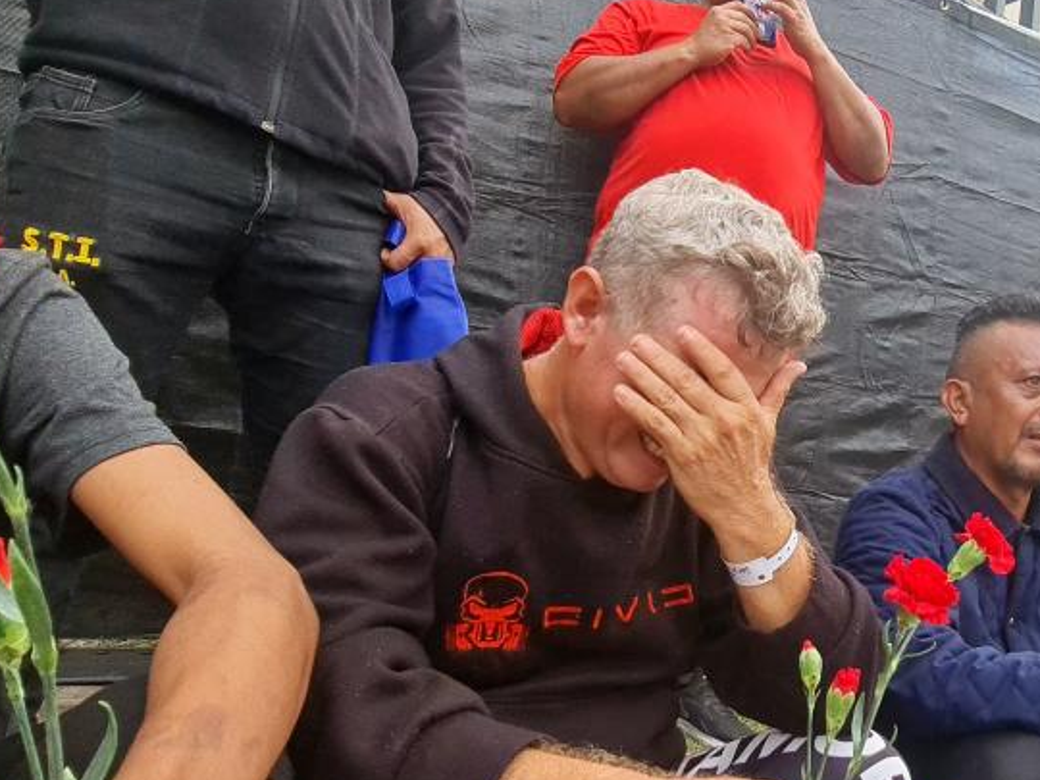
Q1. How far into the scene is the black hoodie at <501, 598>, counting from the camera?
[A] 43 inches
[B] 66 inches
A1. A

